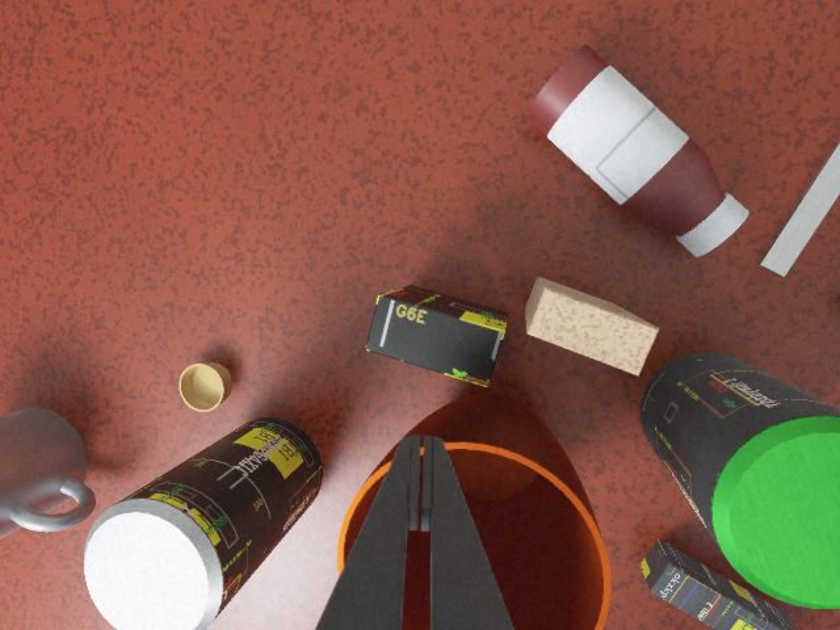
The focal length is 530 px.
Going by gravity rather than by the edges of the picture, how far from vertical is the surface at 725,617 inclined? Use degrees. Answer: 90
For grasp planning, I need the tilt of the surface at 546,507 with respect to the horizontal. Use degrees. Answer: 79
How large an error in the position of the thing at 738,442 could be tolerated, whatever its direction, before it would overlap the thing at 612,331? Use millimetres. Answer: 34
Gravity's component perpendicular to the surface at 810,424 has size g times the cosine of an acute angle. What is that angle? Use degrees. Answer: 47
